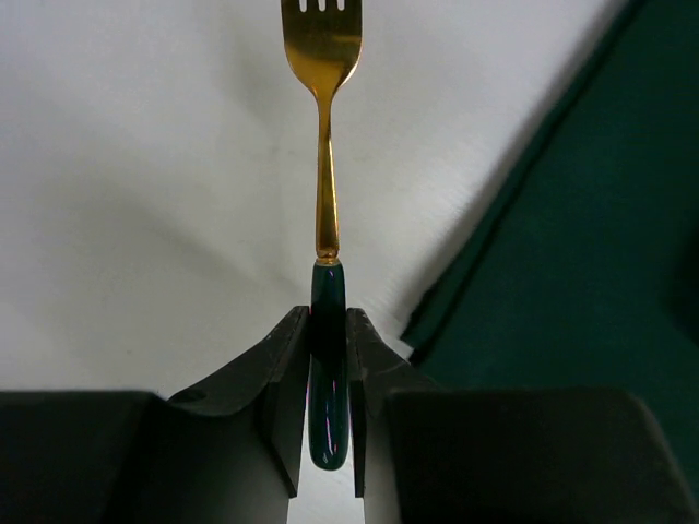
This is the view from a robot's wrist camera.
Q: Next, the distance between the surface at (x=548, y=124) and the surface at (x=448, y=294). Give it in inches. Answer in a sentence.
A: The real-world distance between the surface at (x=548, y=124) and the surface at (x=448, y=294) is approximately 3.4 inches.
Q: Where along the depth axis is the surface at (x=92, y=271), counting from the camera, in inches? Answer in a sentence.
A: The estimated depth of the surface at (x=92, y=271) from the camera is 7.2 inches.
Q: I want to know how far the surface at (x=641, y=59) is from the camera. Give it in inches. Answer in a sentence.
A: The distance between the camera and the surface at (x=641, y=59) comes out to 7.2 inches.
